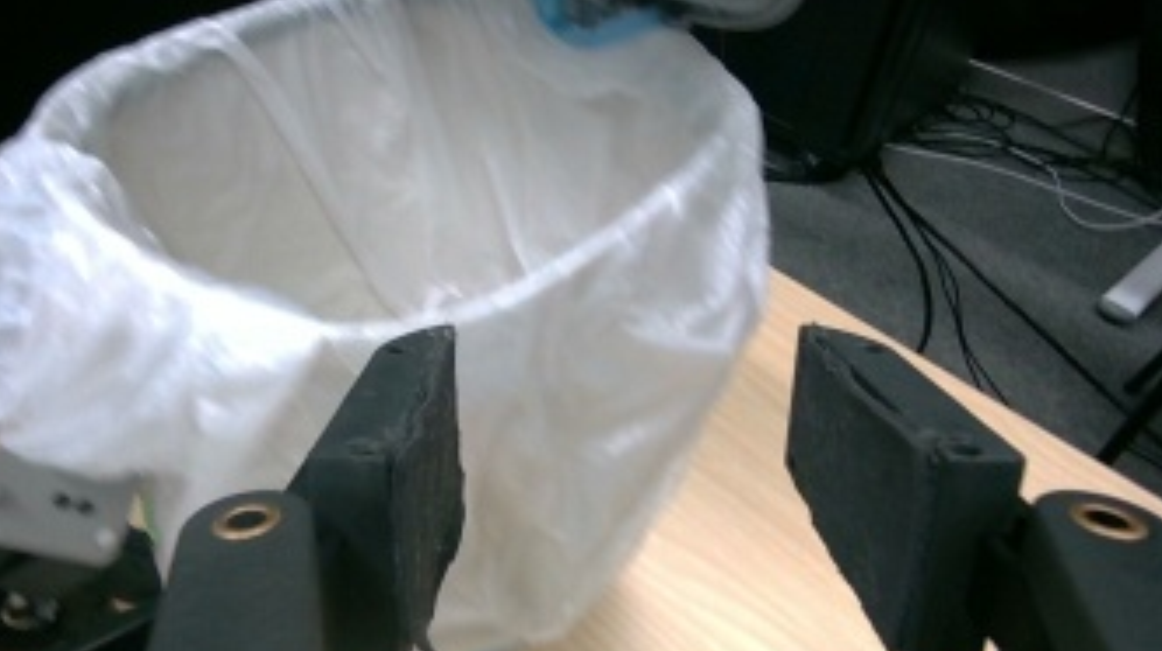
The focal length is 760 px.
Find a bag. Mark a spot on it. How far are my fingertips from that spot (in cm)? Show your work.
Where the fingertips would meet: at (619, 376), depth ≈ 11.2 cm
Bag: at (344, 169), depth ≈ 35.0 cm
Forward = object depth - fingertip depth = 35.0 - 11.2 = 23.8 cm
Right of the fingertips ≈ -10.7 cm
Down from the fingertips ≈ -8.1 cm
Straight-line distance = √(forward² + right² + down²) = √(23.8² + (-10.7)² + (-8.1)²) = 27.3 cm
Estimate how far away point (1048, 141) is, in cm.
197.3
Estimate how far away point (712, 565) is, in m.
0.396
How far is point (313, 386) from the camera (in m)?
0.170
